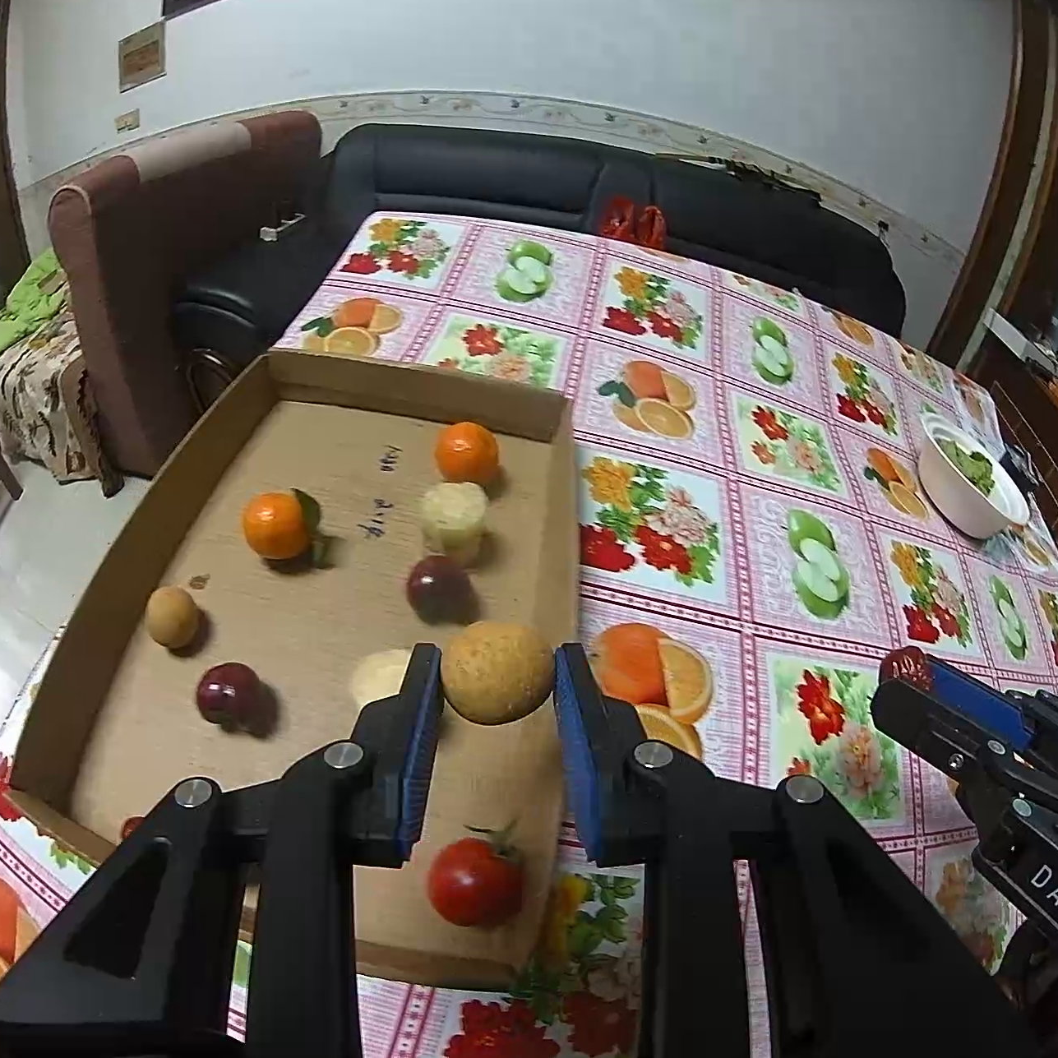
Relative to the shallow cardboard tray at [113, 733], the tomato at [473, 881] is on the right in the image.
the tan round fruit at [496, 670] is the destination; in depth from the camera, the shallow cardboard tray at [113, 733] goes closer
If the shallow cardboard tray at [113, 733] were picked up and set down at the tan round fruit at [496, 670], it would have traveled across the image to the right.
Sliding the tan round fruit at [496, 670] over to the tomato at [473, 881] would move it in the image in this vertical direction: down.
